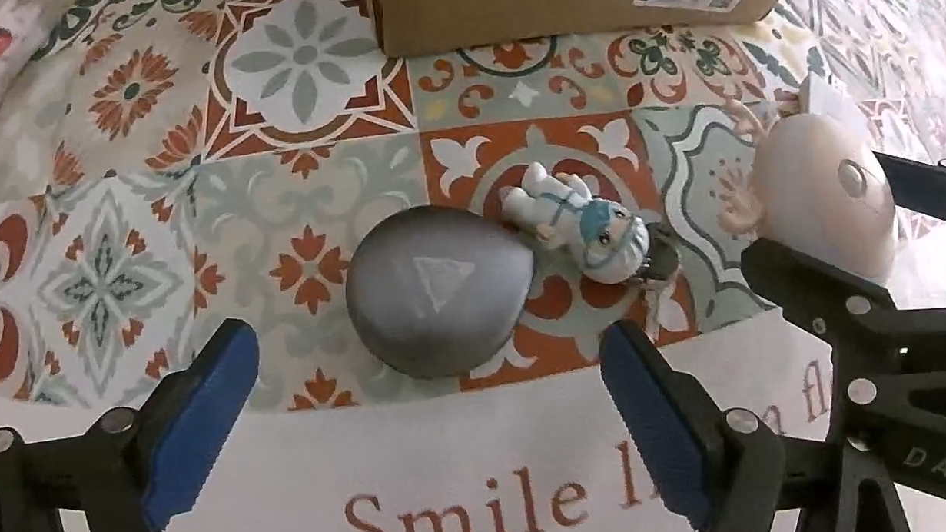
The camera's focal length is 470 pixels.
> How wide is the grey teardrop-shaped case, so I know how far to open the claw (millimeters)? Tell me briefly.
About 53 mm.
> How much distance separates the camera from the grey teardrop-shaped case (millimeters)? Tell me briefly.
136 mm.
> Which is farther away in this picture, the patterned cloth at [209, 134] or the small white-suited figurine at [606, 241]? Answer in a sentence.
The patterned cloth is farther.
